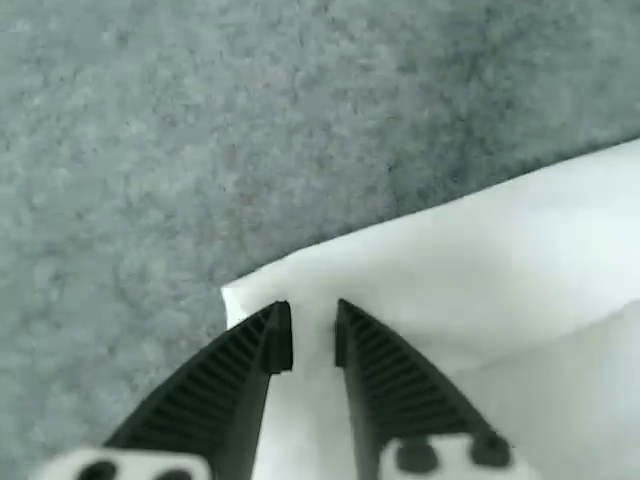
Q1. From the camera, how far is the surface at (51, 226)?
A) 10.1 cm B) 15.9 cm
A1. B

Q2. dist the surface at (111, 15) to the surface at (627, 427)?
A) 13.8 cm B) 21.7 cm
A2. B

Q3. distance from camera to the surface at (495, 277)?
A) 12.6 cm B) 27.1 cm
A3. A

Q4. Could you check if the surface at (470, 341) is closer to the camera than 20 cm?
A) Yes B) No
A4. A

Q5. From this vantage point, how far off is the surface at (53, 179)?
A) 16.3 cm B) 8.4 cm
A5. A

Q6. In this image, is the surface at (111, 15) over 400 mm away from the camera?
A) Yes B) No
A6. B

